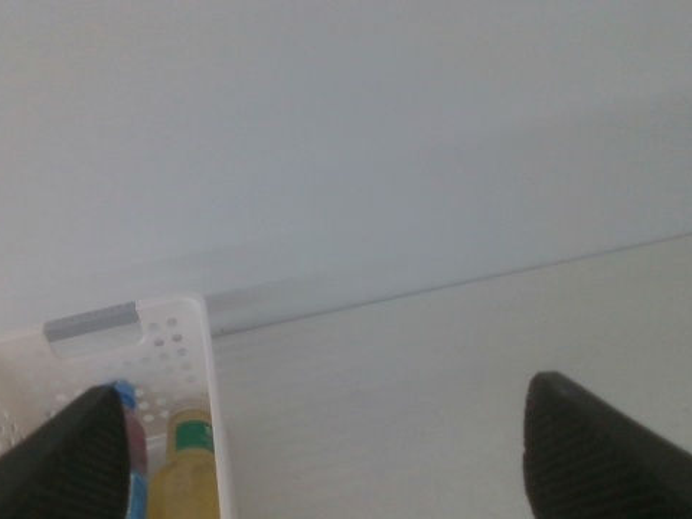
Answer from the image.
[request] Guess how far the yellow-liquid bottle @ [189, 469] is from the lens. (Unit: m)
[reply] 0.504 m.
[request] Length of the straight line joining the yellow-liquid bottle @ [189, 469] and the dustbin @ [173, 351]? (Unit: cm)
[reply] About 9.9 cm, straight-line.
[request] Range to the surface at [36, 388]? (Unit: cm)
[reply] Roughly 54.7 cm from the viewpoint.
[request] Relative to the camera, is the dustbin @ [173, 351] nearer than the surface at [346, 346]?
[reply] Yes.
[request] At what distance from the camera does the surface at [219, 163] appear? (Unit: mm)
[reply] Estimated at 573 mm.
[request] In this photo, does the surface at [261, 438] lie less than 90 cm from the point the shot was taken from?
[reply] Yes.
